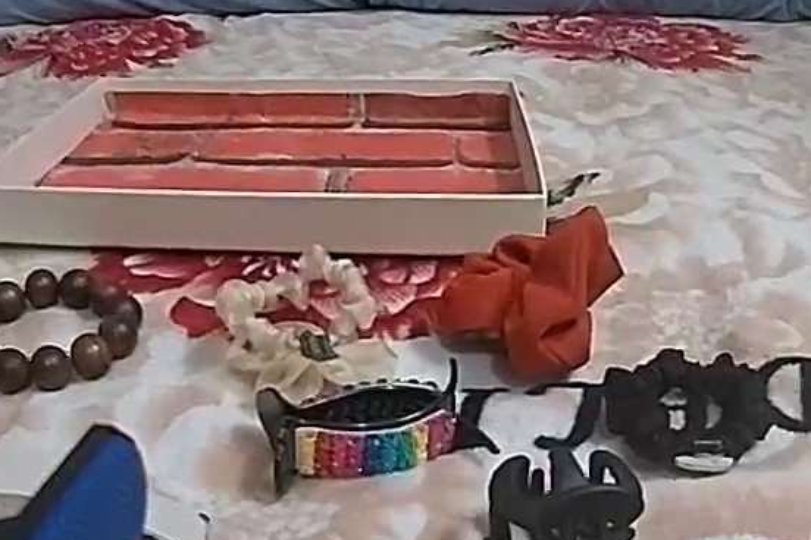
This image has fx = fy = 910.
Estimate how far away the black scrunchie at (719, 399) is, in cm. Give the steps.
Actual size ≈ 6.5 cm
Edge pixels: (604, 404), (774, 417)
Size in the image = sqrt((774 - 604)^2 + (417 - 404)^2) = 170 px
Depth = focal length * actual size / size in the image = 910 * 6.5 / 170 = 34.8 cm
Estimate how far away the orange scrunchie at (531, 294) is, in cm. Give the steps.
Actual size ≈ 6.1 cm
Edge pixels: (501, 352), (567, 217)
Size in the image = sqrt((567 - 501)^2 + (352 - 217)^2) = 150 px
Depth = focal length * actual size / size in the image = 910 * 6.1 / 150 = 37.0 cm
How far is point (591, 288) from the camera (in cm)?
36.9
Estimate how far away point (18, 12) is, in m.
1.026
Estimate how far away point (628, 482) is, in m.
0.264
